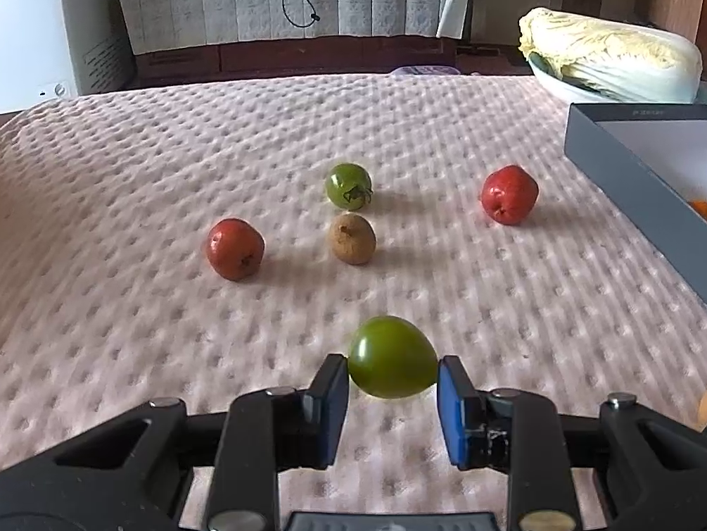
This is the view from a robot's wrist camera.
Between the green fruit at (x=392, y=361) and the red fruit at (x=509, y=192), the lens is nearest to the green fruit.
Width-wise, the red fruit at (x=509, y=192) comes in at 3.5 centimetres.
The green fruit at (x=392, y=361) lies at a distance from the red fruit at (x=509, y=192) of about 18.0 centimetres.
